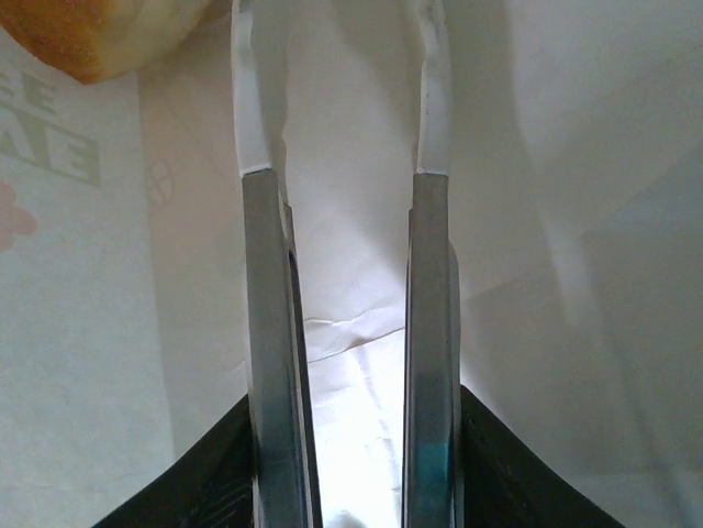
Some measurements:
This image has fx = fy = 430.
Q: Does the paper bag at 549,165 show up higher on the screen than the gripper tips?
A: yes
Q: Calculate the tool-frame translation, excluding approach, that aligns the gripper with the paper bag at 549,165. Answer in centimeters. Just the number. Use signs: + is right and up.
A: (+6.7, +3.3)
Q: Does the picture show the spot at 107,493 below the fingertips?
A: yes
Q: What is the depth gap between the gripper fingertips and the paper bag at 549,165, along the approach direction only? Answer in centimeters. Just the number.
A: 8.1
